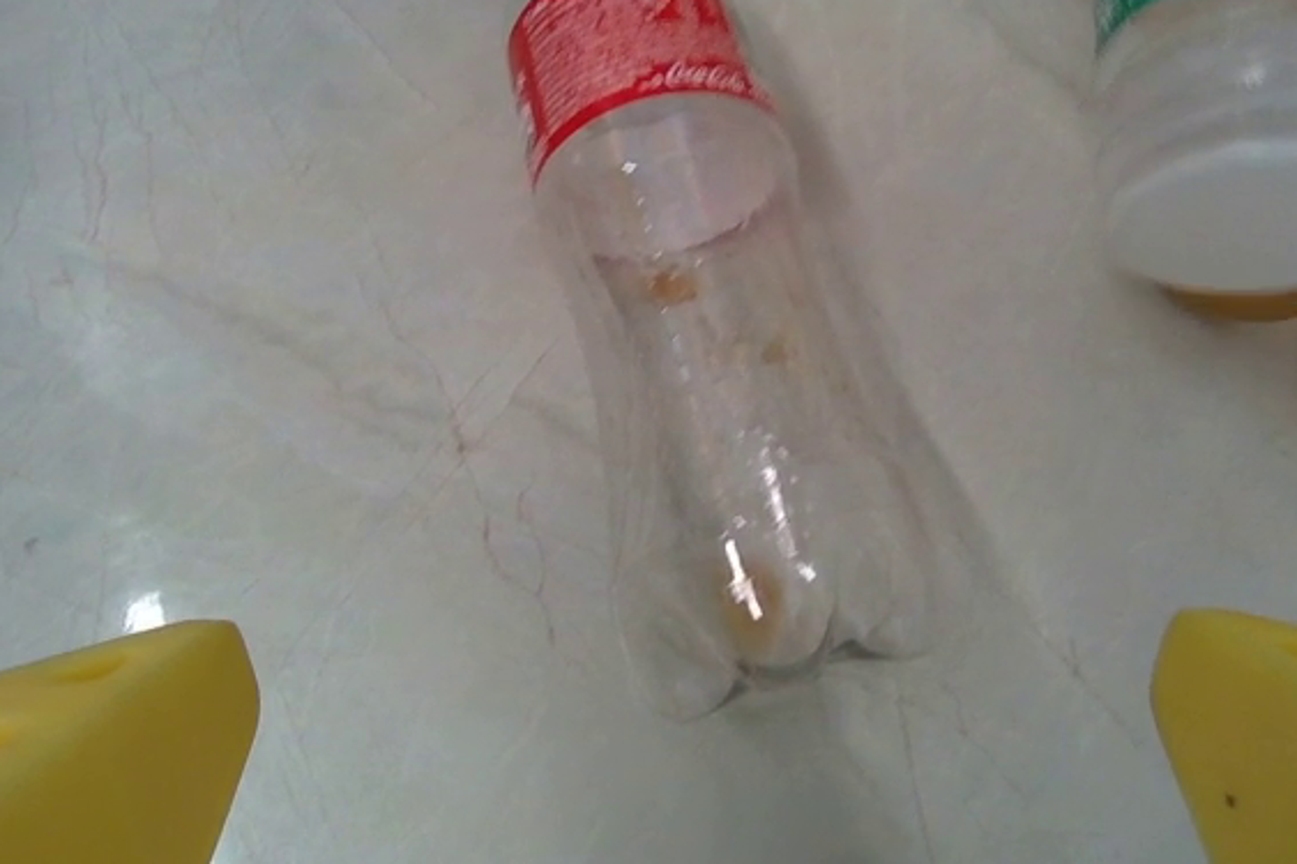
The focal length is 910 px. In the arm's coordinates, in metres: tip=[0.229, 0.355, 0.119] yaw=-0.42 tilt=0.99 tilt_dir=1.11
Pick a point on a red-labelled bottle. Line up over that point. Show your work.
Red-labelled bottle: at (676, 298)
Where the gripper would land: (672, 756)
Offset right in the picture ≈ -0.001 m
Offset up in the picture ≈ 0.087 m
Picture right, in the arm's axes = (cos(yaw), sin(yaw)) = (cos(-0.42), sin(-0.42)) = (0.913, -0.408)
Picture up, in the arm's axes = (-sin(yaw), cos(yaw)) = (0.408, 0.913)
Move = offset right × picture right + offset up × picture up = -0.001 × (0.913, -0.408) + 0.087 × (0.408, 0.913) = (0.035, 0.080) m
New position = tip + move = (0.229, 0.355) + (0.035, 0.080) = (0.264, 0.435) m
Length of the move = √(0.035² + 0.080²) = 0.087 m
Lined up before the move (within 0.02 m)? 0.087 ≥ 0.02, so no
